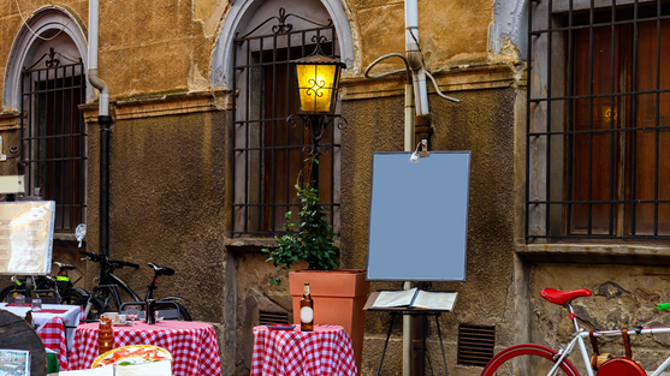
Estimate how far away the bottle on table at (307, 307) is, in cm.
744.5
